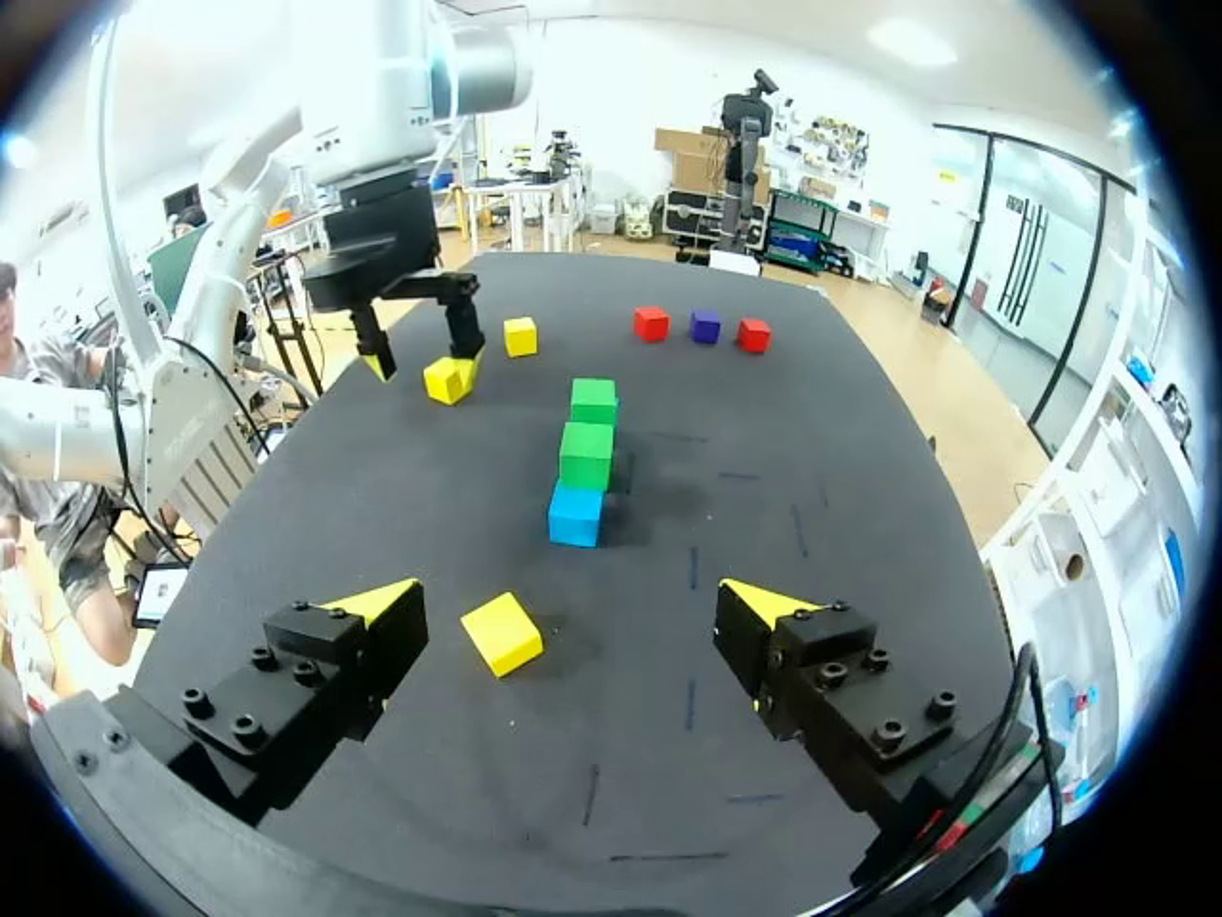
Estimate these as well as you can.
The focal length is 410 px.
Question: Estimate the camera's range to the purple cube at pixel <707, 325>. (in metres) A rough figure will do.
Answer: Approximately 0.44 metres.

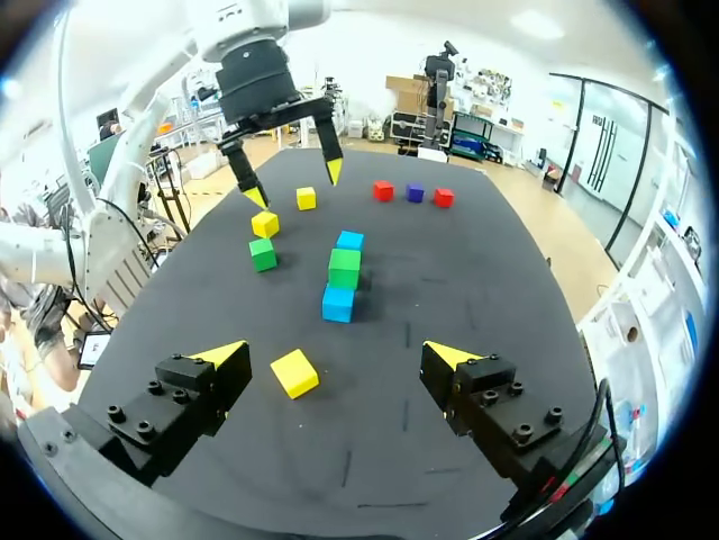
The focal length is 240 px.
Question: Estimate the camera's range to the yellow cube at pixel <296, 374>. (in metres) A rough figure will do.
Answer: Approximately 0.18 metres.

